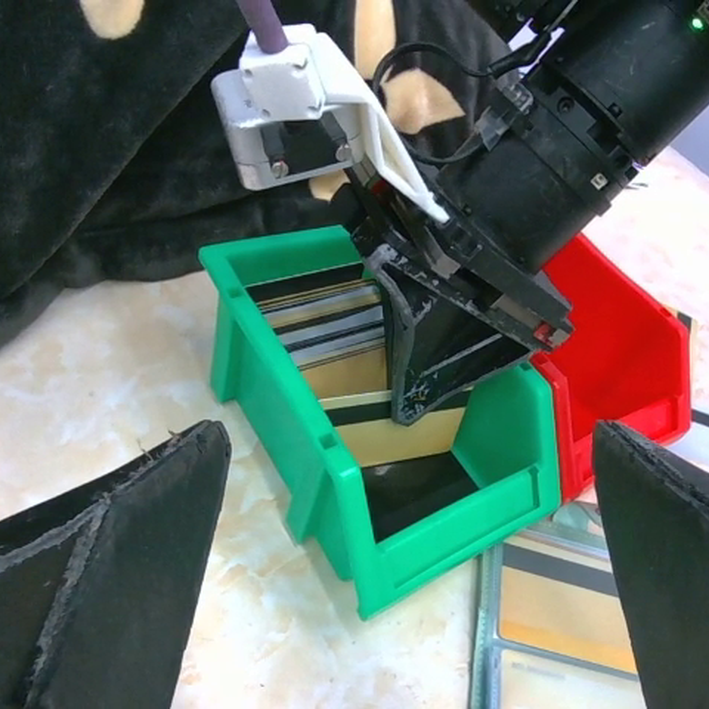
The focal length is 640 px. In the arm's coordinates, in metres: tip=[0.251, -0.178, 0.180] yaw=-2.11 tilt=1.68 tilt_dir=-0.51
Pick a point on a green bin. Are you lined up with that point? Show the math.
Green bin: pixel (504, 449)
Where the gripper would land if lowered straight down: (308, 689)
Offset right in the picture ≈ 0.084 m
Offset up in the picture ≈ 0.113 m
Picture right, in the arm's axes = (cos(yaw), sin(yaw)) = (cos(-2.11), sin(-2.11)) = (-0.513, -0.858)
Picture up, in the arm's axes = (-sin(yaw), cos(yaw)) = (0.858, -0.513)
Move = offset right × picture right + offset up × picture up = 0.084 × (-0.513, -0.858) + 0.113 × (0.858, -0.513) = (0.054, -0.130) m
Goal = tip + move = (0.251, -0.178) + (0.054, -0.130) = (0.305, -0.308) m
Distance to move = √(0.054² + (-0.130)²) = 0.141 m
Lined up (within 0.02 m)? 0.141 ≥ 0.02, so no
